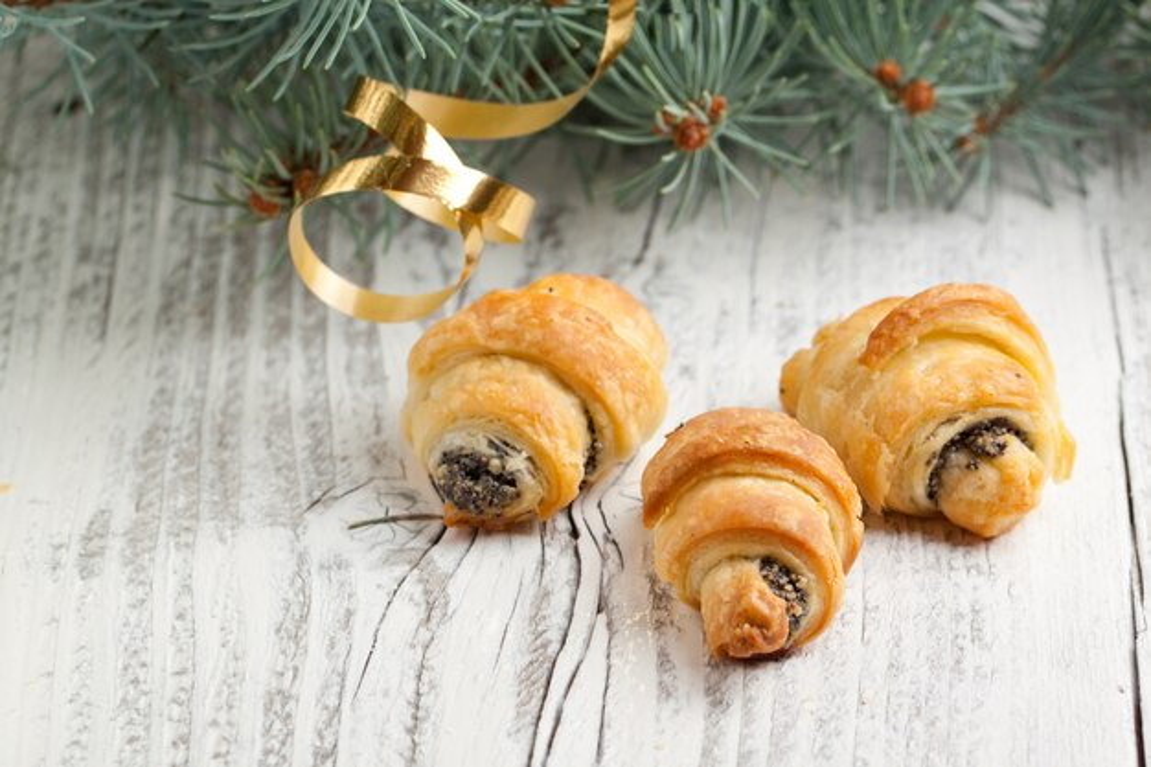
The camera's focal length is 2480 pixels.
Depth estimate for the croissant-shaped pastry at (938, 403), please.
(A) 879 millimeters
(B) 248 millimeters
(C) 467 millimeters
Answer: C
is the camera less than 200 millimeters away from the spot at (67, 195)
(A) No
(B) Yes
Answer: A
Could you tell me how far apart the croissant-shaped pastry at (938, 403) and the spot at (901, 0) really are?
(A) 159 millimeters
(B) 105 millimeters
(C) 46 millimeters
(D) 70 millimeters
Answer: B
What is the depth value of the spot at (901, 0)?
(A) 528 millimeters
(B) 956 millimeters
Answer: A
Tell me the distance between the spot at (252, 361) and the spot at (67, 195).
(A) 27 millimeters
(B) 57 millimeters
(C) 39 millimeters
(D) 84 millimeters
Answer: D
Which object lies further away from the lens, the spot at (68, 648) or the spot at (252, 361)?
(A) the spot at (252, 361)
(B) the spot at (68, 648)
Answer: A
